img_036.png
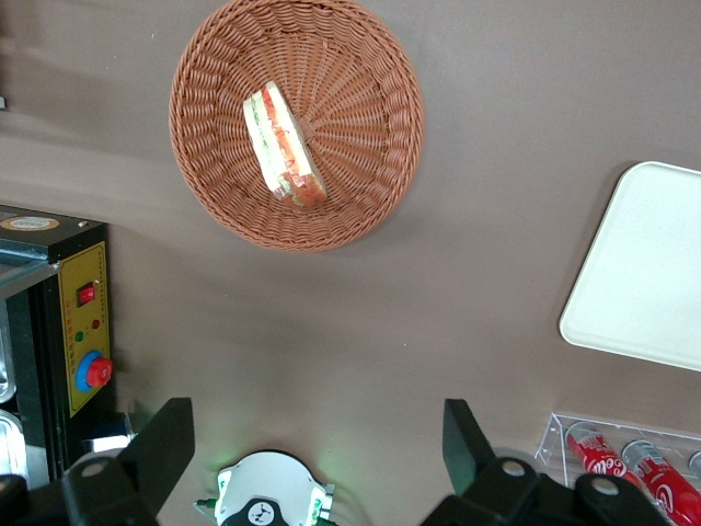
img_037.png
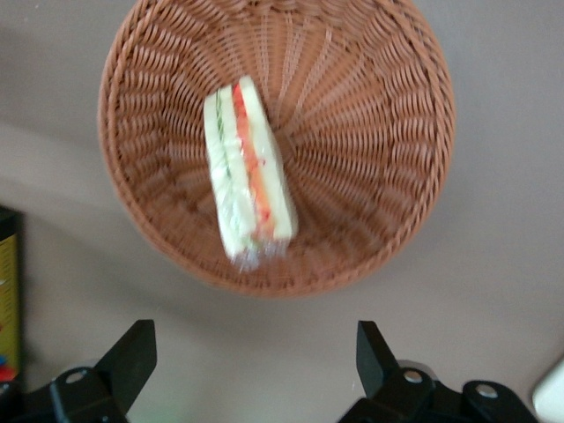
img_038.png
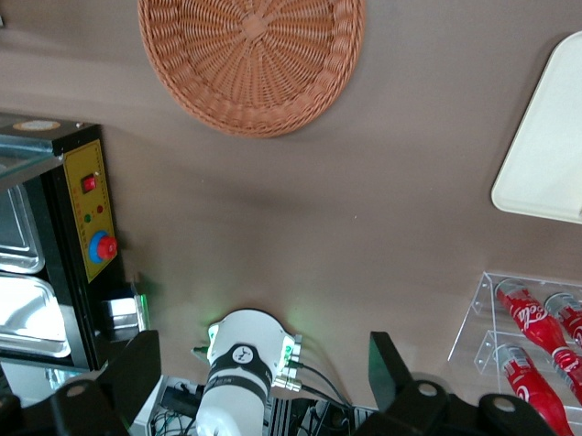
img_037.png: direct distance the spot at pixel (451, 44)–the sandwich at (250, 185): 0.212 m
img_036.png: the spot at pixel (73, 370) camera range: 0.568 m
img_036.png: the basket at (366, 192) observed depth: 0.544 m
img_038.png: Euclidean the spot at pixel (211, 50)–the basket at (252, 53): 0.060 m
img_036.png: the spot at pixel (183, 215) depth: 0.586 m
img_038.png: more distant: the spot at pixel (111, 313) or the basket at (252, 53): The spot at pixel (111, 313)
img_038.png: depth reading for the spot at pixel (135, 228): 0.687 m
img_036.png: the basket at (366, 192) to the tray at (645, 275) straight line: 0.401 m
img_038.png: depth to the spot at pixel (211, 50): 0.518 m
